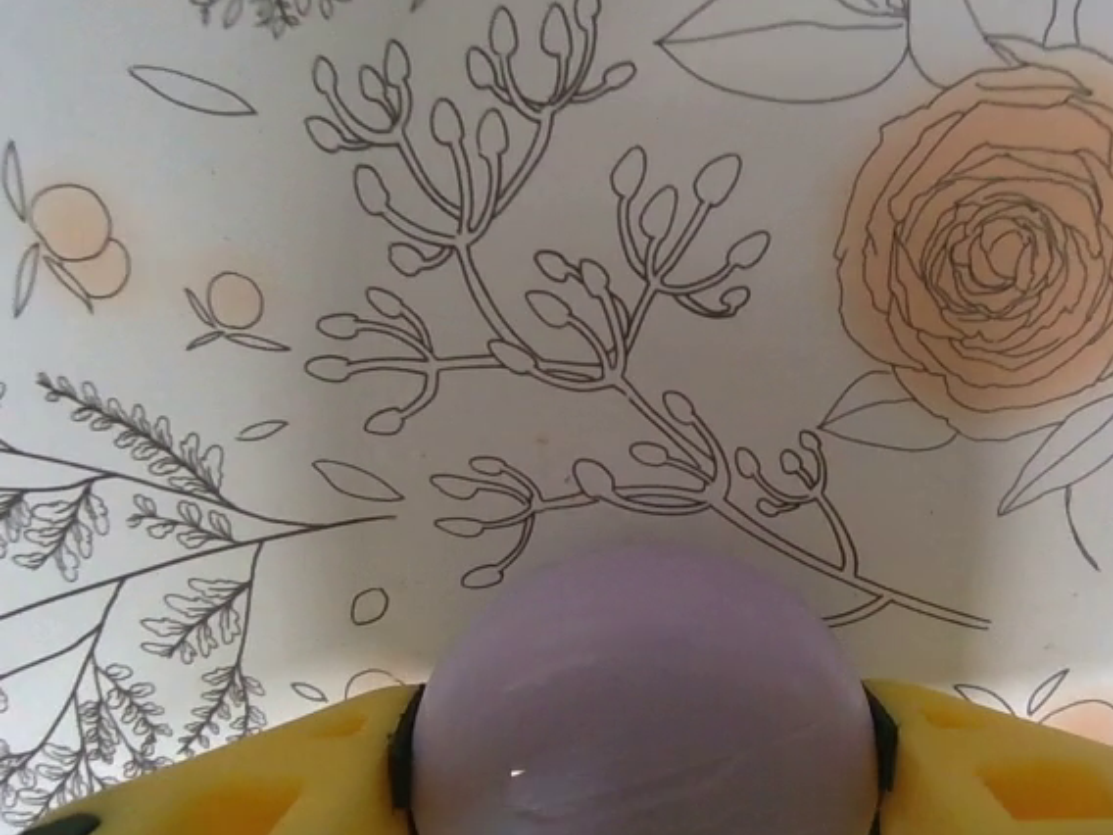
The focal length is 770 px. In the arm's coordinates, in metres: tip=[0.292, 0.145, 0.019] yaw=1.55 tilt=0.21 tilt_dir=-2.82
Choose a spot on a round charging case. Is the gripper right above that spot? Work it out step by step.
Round charging case: at (643, 726)
Where the gripper would land: (642, 722)
Gap right in the picture ≈ 0.001 m
Gap up in the picture ≈ 0.010 m
Picture right, in the arm's axes = (cos(yaw), sin(yaw)) = (cos(1.55), sin(1.55)) = (0.021, 1.000)
Picture up, in the arm's axes = (-sin(yaw), cos(yaw)) = (-1.000, 0.021)
Move = gap right × picture right + gap up × picture up = 0.001 × (0.021, 1.000) + 0.010 × (-1.000, 0.021) = (-0.010, 0.001) m
New position = tip + move = (0.292, 0.145) + (-0.010, 0.001) = (0.282, 0.146) m
Distance to move = √((-0.010)² + 0.001²) = 0.010 m
Lined up (within 0.02 m)? 0.010 < 0.02, so yes
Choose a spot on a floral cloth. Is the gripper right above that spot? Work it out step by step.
Floral cloth: at (588, 255)
Where the gripper would land: (642, 722)
Gap right in the picture ≈ -0.005 m
Gap up in the picture ≈ 0.055 m
Picture right, in the arm's axes = (cos(yaw), sin(yaw)) = (cos(1.55), sin(1.55)) = (0.021, 1.000)
Picture up, in the arm's axes = (-sin(yaw), cos(yaw)) = (-1.000, 0.021)
Move = gap right × picture right + gap up × picture up = -0.005 × (0.021, 1.000) + 0.055 × (-1.000, 0.021) = (-0.055, -0.004) m
New position = tip + move = (0.292, 0.145) + (-0.055, -0.004) = (0.237, 0.141) m
Distance to move = √((-0.055)² + (-0.004)²) = 0.055 m
Lined up (within 0.02 m)? 0.055 ≥ 0.02, so no
